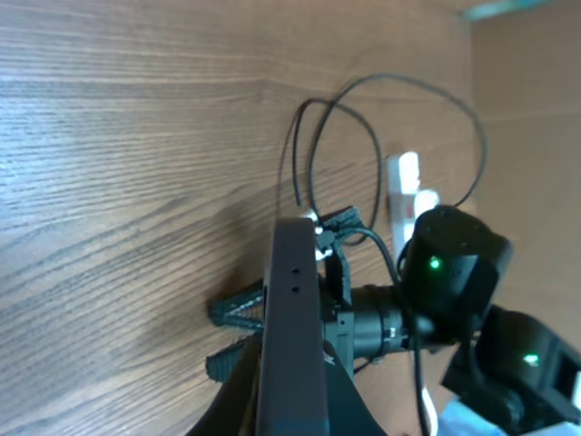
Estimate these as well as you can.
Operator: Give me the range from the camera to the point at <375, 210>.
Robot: About 57.8 cm
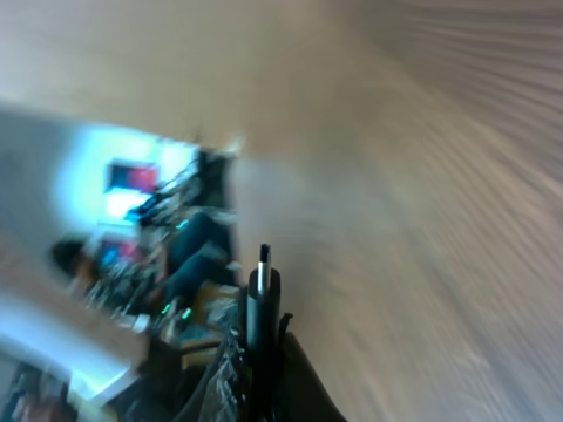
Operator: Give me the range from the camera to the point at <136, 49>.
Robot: About 73.0 cm
